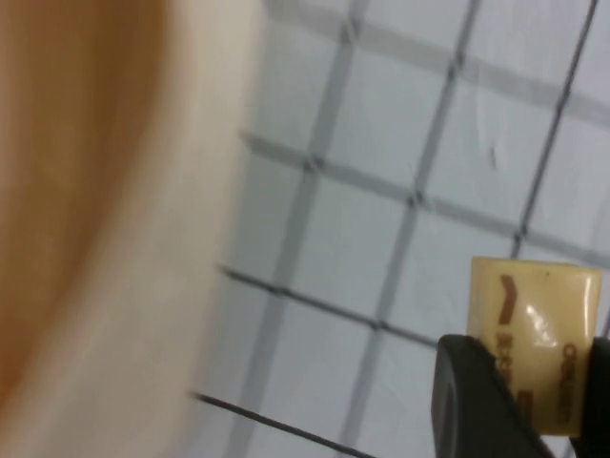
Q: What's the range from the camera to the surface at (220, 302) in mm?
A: 246 millimetres.
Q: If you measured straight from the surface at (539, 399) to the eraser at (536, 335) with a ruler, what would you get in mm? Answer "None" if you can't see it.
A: 11 millimetres.
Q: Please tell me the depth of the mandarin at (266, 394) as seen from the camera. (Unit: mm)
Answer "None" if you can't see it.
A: None
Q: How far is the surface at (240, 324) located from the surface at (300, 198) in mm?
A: 60 millimetres.
